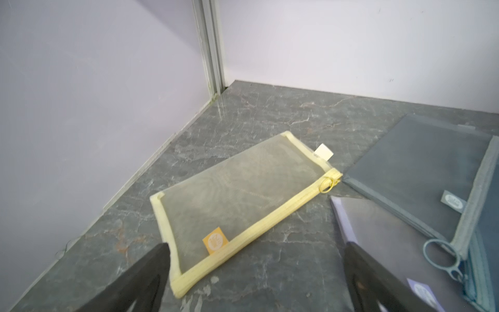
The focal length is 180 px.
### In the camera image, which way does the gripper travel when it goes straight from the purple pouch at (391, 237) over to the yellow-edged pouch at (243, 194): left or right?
left

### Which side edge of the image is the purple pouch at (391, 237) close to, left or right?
right

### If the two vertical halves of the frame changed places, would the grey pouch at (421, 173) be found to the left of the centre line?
yes

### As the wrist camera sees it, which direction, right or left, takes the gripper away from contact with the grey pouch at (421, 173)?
left

